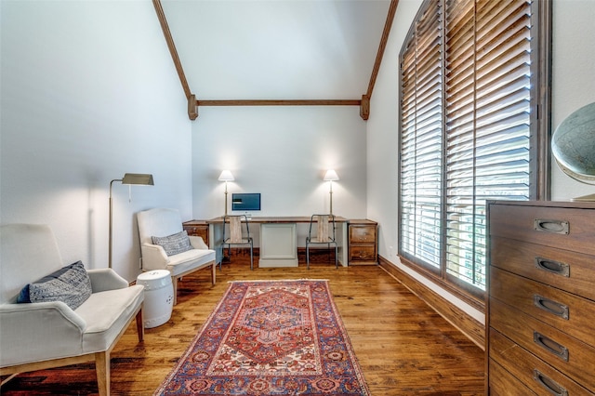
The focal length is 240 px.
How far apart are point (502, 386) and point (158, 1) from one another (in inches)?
201

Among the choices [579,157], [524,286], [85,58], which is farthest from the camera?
[85,58]

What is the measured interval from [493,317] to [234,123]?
14.7ft

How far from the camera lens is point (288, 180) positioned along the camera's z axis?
462 cm

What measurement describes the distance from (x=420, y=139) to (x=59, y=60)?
3.48 metres

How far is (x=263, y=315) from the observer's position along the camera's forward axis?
2.33 metres

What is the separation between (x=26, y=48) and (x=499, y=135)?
11.4ft

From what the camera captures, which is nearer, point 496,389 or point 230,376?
point 496,389

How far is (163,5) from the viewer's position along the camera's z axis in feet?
11.1

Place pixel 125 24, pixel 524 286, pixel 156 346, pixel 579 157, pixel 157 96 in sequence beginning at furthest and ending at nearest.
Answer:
pixel 157 96, pixel 125 24, pixel 156 346, pixel 524 286, pixel 579 157

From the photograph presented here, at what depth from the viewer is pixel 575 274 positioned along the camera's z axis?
0.89 meters

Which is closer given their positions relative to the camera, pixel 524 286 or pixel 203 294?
pixel 524 286

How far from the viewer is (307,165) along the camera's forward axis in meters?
4.62

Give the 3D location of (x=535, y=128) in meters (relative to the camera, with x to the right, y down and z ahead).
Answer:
(1.45, -0.42, 1.47)

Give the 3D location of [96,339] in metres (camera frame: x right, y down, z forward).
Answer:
(-1.09, 0.77, 1.31)

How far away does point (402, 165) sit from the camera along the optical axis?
3.15 m

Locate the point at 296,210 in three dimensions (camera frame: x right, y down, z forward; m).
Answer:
(-0.03, 0.24, 4.63)

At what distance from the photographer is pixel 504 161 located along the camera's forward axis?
66.1 inches

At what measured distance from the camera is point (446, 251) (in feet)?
7.42

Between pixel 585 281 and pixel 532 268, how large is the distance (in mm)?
185

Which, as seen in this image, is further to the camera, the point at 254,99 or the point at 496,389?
the point at 254,99

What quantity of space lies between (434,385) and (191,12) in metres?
4.89

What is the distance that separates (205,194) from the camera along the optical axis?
4.60 m
